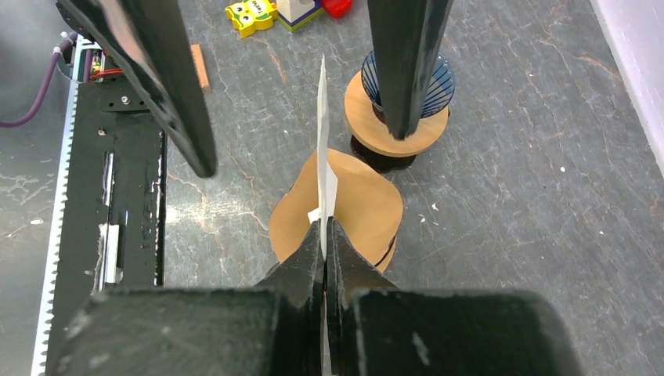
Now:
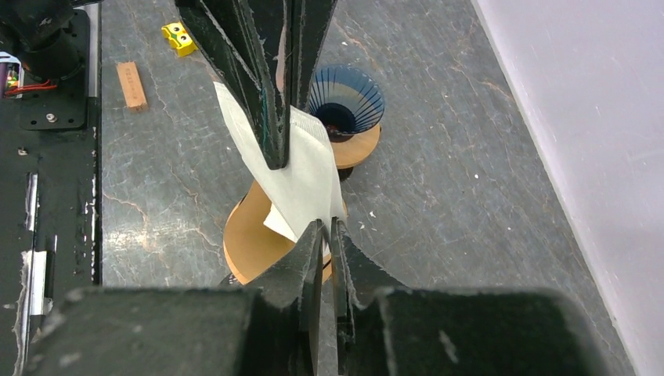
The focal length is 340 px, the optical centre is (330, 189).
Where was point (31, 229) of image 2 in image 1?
[107, 204]
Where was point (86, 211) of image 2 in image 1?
[152, 189]
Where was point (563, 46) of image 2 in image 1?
out of view
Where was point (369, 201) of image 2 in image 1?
[432, 193]
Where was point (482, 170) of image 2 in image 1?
[571, 162]
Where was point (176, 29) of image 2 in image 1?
[239, 9]
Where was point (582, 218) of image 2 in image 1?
out of view
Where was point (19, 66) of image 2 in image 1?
[101, 52]
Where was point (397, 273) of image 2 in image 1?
[458, 274]
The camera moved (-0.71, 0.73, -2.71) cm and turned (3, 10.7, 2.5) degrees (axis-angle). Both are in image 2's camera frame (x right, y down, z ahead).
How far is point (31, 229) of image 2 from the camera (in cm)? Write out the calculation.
Match in image 1: (107, 204)
Lens distortion: small
With the camera's turn undone = (107, 204) rotated by (-3, -10.7, -2.5) degrees = (2, 239)
Shift in x = 2 − 31 = -29 px
Pixels from centre = 2 − 330 = -328 px
Depth = (focal length × move right − pixels from centre × move ahead) ÷ shift = (340 × (-0.71) − (-328) × (-2.71)) ÷ (-29) = (-241.4 − 888.88) ÷ (-29) = -1130.28 ÷ (-29) = 39.0 cm
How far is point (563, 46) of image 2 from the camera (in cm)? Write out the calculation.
Match in image 1: out of view, so can't triangulate
Estimated depth ≈ 57.9 cm
